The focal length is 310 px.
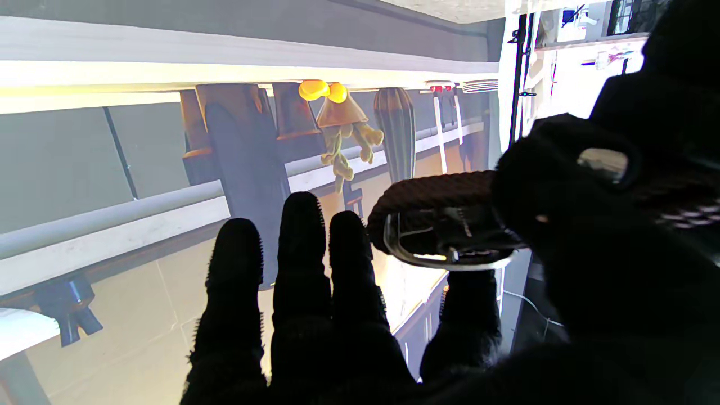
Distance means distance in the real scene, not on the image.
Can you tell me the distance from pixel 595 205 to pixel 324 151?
42.1cm

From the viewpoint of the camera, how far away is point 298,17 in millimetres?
419

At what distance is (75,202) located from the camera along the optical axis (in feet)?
0.84

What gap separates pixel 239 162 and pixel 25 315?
22.3 cm

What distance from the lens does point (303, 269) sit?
0.319 ft

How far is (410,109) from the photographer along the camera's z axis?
2.091 feet

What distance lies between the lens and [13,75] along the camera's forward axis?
8.91 inches

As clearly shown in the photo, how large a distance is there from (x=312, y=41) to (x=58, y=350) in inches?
17.35

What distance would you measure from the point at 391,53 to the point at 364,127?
0.547 ft

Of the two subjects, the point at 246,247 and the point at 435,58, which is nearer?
the point at 246,247

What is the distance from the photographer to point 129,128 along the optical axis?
28.3 centimetres

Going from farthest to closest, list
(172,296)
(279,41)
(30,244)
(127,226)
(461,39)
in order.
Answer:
(461,39) → (279,41) → (172,296) → (127,226) → (30,244)

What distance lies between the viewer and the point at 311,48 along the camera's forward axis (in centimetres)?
43.6

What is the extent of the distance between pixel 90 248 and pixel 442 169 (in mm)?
687

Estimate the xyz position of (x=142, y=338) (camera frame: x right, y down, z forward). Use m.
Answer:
(-0.214, 0.134, 0.299)

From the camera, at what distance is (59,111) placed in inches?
9.71

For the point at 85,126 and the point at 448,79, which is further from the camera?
the point at 448,79

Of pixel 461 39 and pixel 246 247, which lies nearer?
pixel 246 247

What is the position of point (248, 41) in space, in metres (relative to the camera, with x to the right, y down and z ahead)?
(-0.133, -0.192, 0.366)

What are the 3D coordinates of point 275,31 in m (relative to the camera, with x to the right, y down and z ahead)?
(-0.108, -0.220, 0.394)

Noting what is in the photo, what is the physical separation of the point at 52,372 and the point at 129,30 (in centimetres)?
30.5

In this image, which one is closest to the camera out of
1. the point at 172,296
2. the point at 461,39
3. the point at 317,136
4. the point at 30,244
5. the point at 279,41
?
the point at 30,244

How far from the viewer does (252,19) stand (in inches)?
14.55
